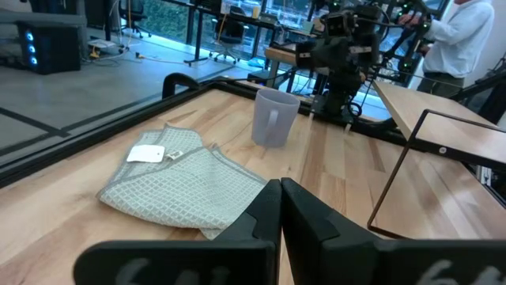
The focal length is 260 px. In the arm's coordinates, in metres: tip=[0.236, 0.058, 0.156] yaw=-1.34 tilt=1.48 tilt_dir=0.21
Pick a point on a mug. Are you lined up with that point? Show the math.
Mug: pixel (277, 104)
Going straight down, the gripper lands: below the picture
Error right in the picture ≈ 0.042 m
Error up in the picture ≈ 0.369 m
Picture right, in the arm's axes = (cos(yaw), sin(yaw)) = (cos(-1.34), sin(-1.34)) = (0.229, -0.973)
Picture up, in the arm's axes = (-sin(yaw), cos(yaw)) = (0.973, 0.229)
Move = error right × picture right + error up × picture up = 0.042 × (0.229, -0.973) + 0.369 × (0.973, 0.229) = (0.369, 0.044) m
Target = tip + move = (0.236, 0.058) + (0.369, 0.044) = (0.605, 0.102) m
Distance to move = √(0.369² + 0.044²) = 0.372 m
Lined up (within 0.02 m)? 0.372 ≥ 0.02, so no
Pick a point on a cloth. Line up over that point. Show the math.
Cloth: pixel (194, 191)
Going straight down, the gripper lands: below the picture
Error right in the picture ≈ -0.058 m
Error up in the picture ≈ 0.173 m
Picture right, in the arm's axes = (cos(yaw), sin(yaw)) = (cos(-1.34), sin(-1.34)) = (0.229, -0.973)
Picture up, in the arm's axes = (-sin(yaw), cos(yaw)) = (0.973, 0.229)
Move = error right × picture right + error up × picture up = -0.058 × (0.229, -0.973) + 0.173 × (0.973, 0.229) = (0.155, 0.096) m
Target = tip + move = (0.236, 0.058) + (0.155, 0.096) = (0.391, 0.154) m
Distance to move = √(0.155² + 0.096²) = 0.182 m
Lined up before moving (within 0.02 m)? 0.182 ≥ 0.02, so no
